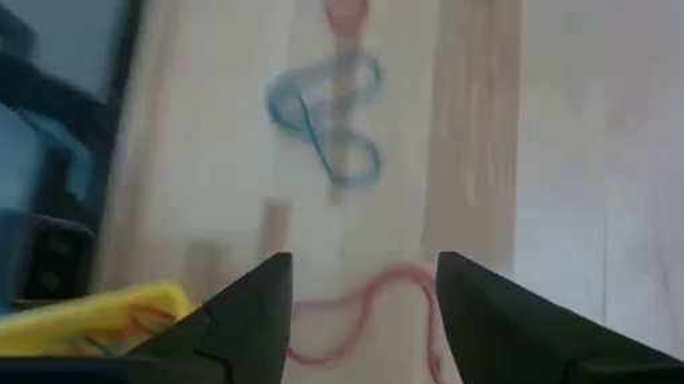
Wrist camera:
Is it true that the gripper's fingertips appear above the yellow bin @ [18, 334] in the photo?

Yes.

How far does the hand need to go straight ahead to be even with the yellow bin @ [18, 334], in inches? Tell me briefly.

Close to 2.6 in.

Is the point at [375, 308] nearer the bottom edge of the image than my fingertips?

Yes.

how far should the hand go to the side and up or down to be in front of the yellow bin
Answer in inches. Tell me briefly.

You'd go 5.9 in left and 2.9 in down.

